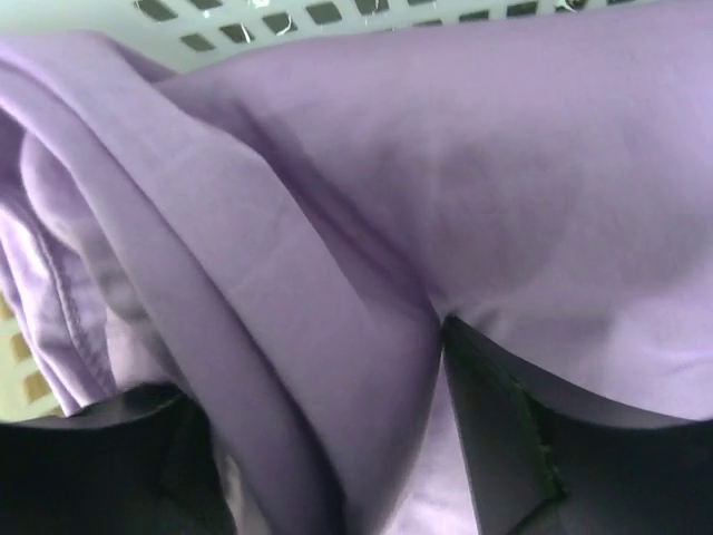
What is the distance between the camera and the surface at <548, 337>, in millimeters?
140 mm.
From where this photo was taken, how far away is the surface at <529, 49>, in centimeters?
11.0 cm.
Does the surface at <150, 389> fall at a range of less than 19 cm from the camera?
Yes.
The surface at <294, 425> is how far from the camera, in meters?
0.094 m.
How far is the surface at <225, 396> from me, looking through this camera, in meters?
0.086 m.
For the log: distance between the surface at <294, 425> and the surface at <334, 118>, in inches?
3.0 in.
